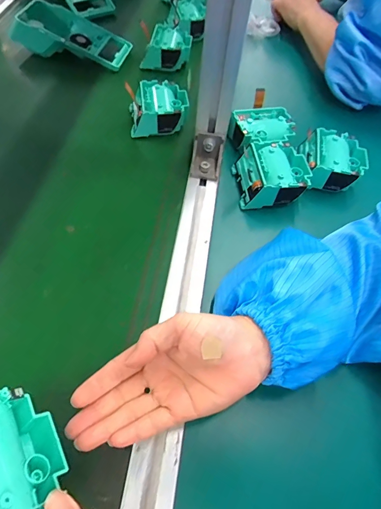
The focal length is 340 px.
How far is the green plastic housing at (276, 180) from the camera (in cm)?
40.9
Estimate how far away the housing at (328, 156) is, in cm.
42.8
